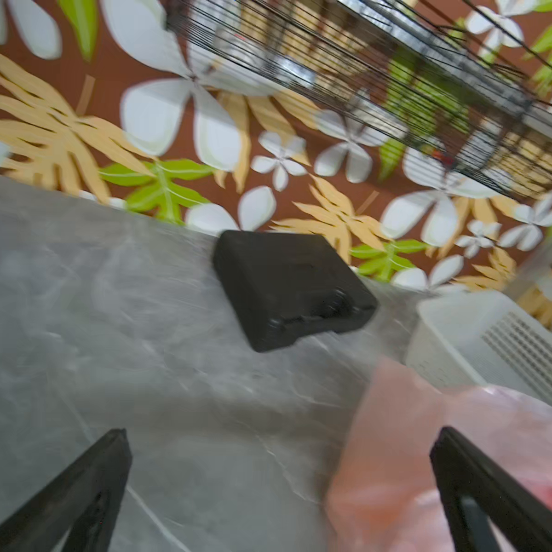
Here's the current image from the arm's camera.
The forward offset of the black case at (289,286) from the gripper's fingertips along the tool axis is 32.2 centimeters.
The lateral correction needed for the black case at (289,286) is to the right.
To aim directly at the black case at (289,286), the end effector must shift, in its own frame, down.
